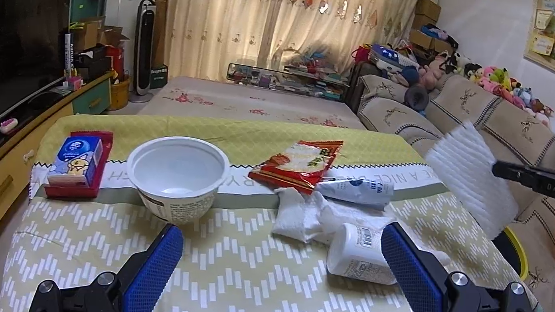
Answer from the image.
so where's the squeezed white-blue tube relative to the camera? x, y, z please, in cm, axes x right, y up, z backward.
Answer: (8.5, -3.3, -26.3)
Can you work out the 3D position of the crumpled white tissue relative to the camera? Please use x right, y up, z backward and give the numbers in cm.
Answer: (2.4, -4.8, -21.8)
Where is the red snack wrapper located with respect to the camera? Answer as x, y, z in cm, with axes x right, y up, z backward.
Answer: (2.6, -0.2, -28.7)
